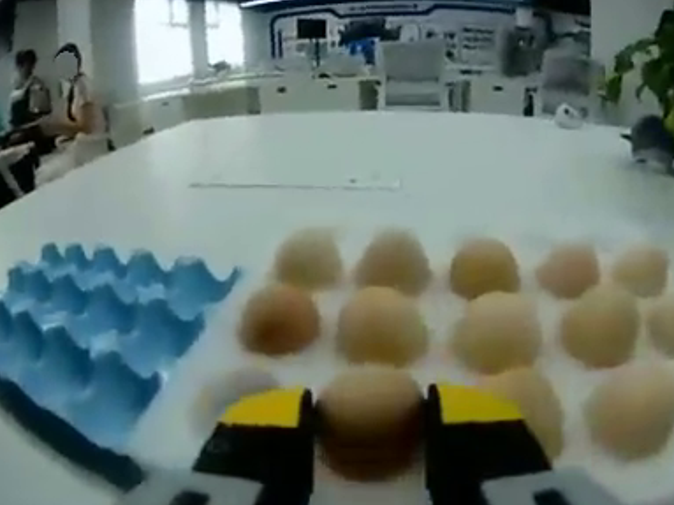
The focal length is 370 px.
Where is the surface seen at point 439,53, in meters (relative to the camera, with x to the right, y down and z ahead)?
(0.657, -1.304, 2.112)

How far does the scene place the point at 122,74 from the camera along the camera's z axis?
3.448m

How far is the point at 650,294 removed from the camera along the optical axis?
153mm

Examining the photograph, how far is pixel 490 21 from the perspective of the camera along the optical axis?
16.879ft

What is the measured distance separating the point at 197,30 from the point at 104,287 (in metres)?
6.255

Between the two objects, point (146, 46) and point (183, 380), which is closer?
point (183, 380)

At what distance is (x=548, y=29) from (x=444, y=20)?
186.5 cm

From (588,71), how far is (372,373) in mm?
2763

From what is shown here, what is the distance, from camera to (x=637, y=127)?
488mm

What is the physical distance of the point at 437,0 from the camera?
5.119 metres

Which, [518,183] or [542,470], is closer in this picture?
[542,470]

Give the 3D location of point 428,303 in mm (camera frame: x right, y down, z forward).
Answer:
(46, 27, 184)

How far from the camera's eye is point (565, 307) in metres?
0.155

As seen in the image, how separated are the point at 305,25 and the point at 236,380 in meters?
5.788

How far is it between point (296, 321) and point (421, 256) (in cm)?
7.7

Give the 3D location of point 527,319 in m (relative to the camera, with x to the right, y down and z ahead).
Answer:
(0.084, 0.032, 0.148)

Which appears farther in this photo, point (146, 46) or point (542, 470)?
point (146, 46)

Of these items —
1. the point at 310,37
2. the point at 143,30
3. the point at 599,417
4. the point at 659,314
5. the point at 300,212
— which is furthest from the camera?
the point at 310,37

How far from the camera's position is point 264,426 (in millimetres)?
82

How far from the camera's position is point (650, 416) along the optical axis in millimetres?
93

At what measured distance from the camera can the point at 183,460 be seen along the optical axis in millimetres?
118

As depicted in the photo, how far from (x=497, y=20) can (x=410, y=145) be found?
21.225ft

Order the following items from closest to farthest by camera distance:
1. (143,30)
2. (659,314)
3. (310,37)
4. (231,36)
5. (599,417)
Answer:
(599,417) → (659,314) → (143,30) → (310,37) → (231,36)
